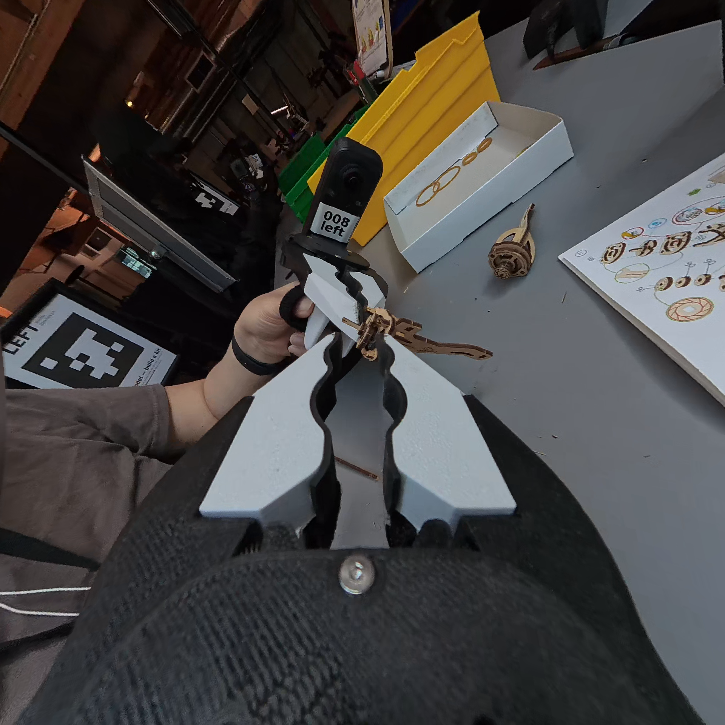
(1) how far away is the point at (185, 106) from the camera in this shot
Measure in cm. Leave out the unit.
Solution: 451.5
(2) what's the real distance the point at (599, 48) to the point at (454, 8)
Measure in cm. Leave out the unit.
Solution: 355.7
(3) Looking at this photo, what's the depth of the point at (265, 40)? Measure in cm. Leave out the unit.
Solution: 447.8
(4) How much more distant from the viewpoint is the point at (454, 8) than the point at (702, 560)? Measure in cm. Leave out the unit.
Solution: 249.4
(5) The point at (599, 48) closer than the point at (618, 250)?
Solution: no
(6) How far back from the lens is the point at (108, 722)? Measure in cm. Leave out the unit.
Solution: 3.7
(7) What distance separates the point at (618, 250) from the point at (702, 560)? Measure in cm. Leave out the unit.
Solution: 16.7
